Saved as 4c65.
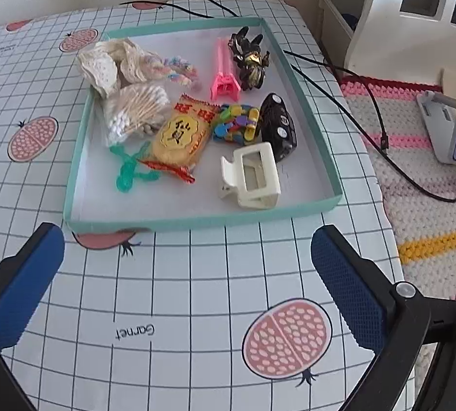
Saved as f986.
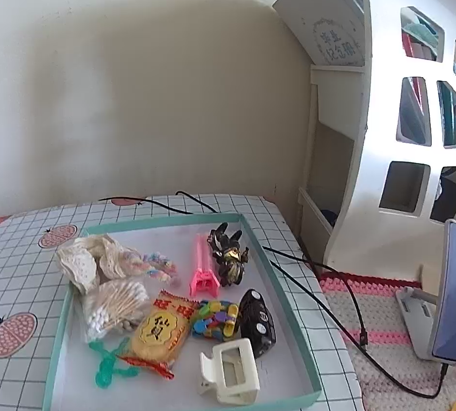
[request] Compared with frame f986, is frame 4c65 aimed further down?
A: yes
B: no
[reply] A: yes
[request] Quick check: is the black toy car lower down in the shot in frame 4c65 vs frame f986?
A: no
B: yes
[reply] A: no
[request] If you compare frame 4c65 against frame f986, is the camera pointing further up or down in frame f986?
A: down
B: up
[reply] B: up
